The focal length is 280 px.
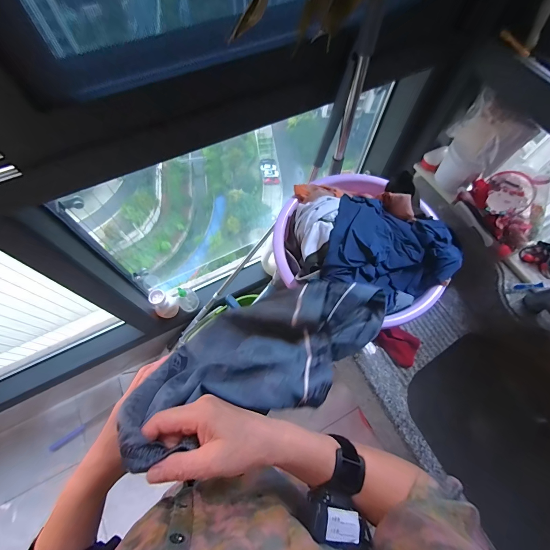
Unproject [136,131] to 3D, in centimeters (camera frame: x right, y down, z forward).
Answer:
(-25.9, -26.8, 52.7)

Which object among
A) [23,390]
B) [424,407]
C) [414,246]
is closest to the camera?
[414,246]

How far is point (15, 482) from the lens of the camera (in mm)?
1373

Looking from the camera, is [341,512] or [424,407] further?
[424,407]

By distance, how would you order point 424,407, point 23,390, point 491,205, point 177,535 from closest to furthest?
point 177,535 → point 491,205 → point 424,407 → point 23,390

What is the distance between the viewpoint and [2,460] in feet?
4.47

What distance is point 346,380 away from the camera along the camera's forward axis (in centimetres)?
135.9

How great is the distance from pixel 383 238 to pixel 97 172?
578 mm

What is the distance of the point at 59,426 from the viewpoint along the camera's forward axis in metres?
1.43

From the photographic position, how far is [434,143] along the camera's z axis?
35.42 inches

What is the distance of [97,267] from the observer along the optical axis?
1036mm

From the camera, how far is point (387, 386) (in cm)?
66.7

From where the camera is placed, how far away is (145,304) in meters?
1.20

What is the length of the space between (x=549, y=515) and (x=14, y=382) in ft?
6.05

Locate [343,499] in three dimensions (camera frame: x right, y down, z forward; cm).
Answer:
(7.4, 23.9, 30.1)

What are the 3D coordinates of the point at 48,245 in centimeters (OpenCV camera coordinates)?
(-54.4, -7.1, 67.8)

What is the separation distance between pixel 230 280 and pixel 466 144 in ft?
3.04

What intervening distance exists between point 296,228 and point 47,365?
1.27 m

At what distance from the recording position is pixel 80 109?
44.0cm

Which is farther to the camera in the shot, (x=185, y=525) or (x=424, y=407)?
(x=424, y=407)

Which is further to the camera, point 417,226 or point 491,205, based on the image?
point 491,205

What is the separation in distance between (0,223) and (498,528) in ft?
4.49

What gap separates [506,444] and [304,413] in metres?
0.77
